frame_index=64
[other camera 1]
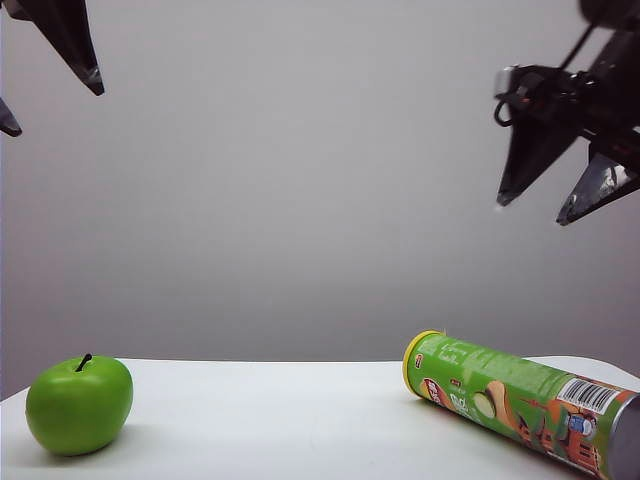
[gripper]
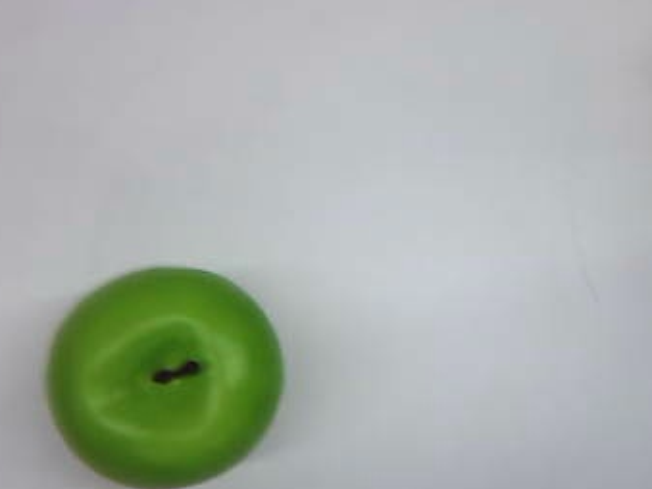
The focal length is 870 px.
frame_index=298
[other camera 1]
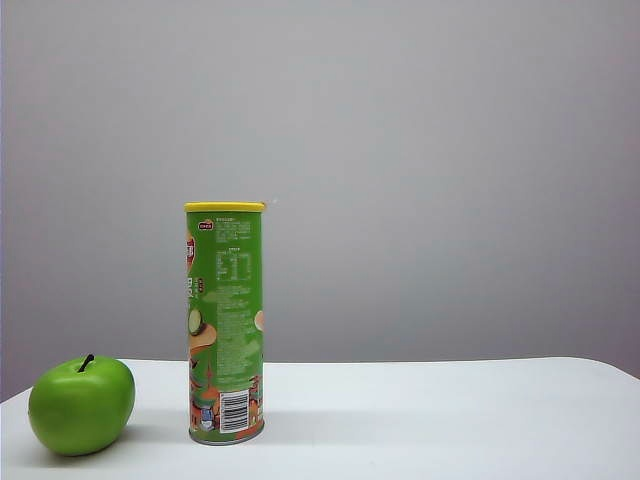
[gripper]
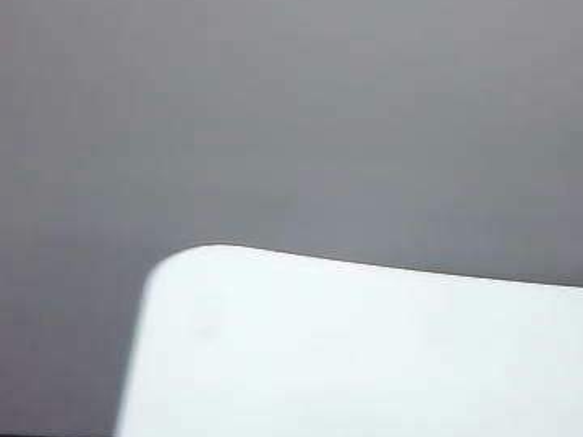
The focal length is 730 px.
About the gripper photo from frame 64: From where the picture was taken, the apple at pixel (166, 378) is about 30.2 cm away.
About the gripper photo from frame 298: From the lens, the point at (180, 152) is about 83.6 cm away.
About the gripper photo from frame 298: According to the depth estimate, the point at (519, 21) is 74.1 cm from the camera.
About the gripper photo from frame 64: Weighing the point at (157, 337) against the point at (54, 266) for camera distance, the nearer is the point at (157, 337).
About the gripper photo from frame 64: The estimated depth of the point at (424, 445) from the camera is 37.5 cm.
